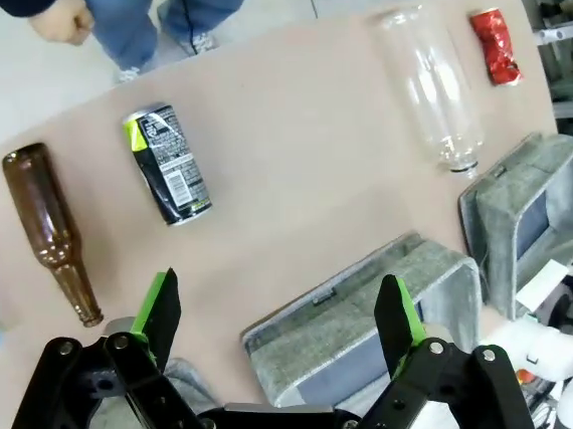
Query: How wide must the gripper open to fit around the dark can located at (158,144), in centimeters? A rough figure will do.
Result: 5 centimeters
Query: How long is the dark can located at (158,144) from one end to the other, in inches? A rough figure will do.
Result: 5 inches
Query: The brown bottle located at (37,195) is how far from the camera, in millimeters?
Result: 305 millimeters
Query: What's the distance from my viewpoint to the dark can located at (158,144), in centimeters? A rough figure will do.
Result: 33 centimeters
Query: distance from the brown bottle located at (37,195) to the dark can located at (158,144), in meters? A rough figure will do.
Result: 0.13 meters
